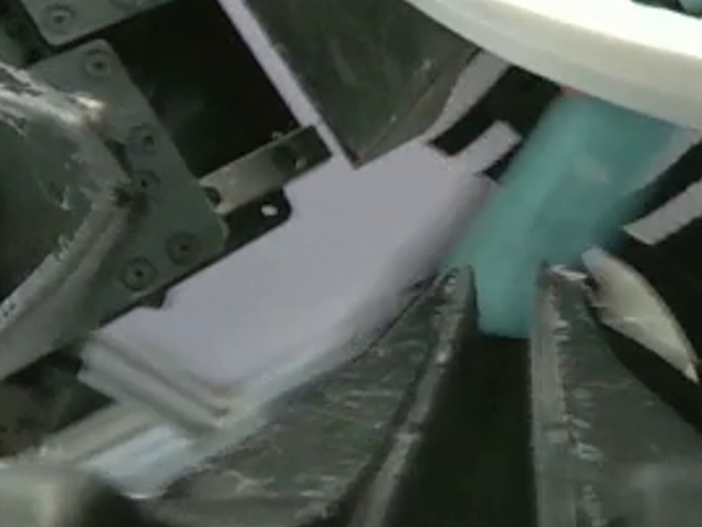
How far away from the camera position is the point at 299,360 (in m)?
0.895

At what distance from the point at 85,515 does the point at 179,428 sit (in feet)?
2.979

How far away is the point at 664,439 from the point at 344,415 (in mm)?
29

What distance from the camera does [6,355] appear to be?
0.202 m

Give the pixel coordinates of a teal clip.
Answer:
[567, 203]

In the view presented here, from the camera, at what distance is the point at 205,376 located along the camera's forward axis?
2.982 ft

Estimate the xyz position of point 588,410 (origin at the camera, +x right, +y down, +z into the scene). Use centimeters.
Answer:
(2.1, 1.3, 9.1)

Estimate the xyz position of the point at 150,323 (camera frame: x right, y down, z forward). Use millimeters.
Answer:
(-154, 45, 860)

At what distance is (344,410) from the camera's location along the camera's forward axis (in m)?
0.096

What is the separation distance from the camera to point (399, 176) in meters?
0.748

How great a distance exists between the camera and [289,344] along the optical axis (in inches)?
34.71

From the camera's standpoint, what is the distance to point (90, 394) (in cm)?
102.9

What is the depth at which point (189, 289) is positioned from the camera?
83.4 cm

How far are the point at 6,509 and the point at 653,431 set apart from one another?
0.189 feet
